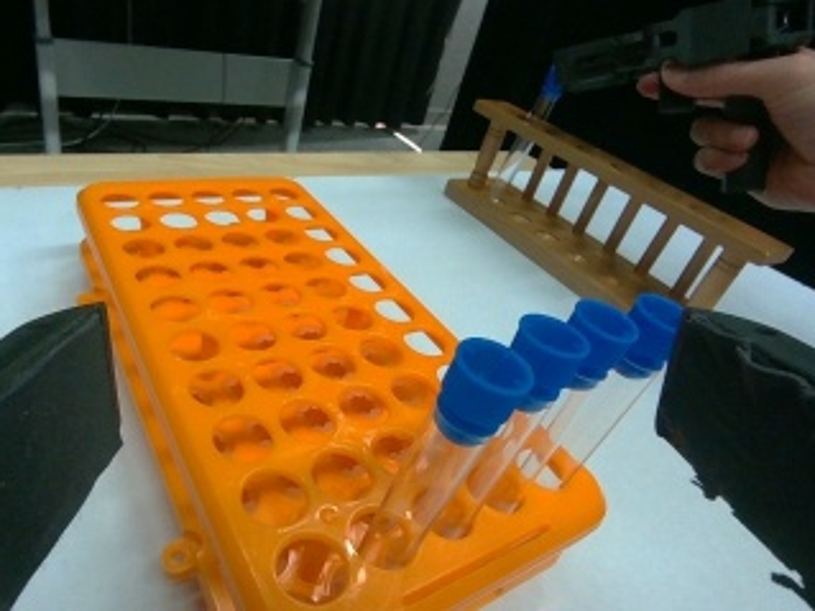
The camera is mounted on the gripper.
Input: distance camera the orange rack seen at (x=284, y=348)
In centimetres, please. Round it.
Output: Roughly 21 centimetres.
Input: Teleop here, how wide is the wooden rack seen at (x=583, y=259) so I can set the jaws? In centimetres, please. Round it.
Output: About 9 centimetres, judging by the image.
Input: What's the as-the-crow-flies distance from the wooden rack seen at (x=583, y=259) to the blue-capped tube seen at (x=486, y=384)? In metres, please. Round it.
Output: They're about 0.35 metres apart.
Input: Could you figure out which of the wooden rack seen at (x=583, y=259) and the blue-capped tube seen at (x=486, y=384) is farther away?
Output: The wooden rack is the more distant one.
